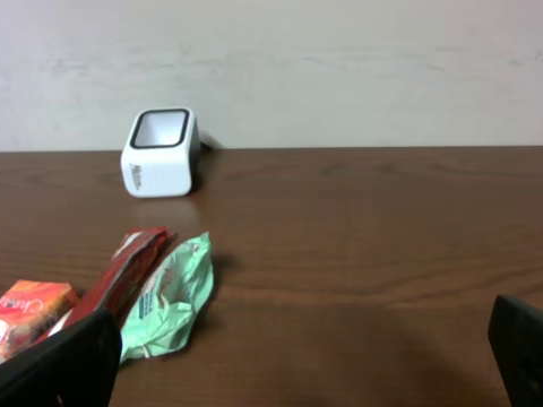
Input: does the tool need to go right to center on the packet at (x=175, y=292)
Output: no
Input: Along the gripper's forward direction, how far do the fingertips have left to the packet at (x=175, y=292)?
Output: about 16.0 centimetres
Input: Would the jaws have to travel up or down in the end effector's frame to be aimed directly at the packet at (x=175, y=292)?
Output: down
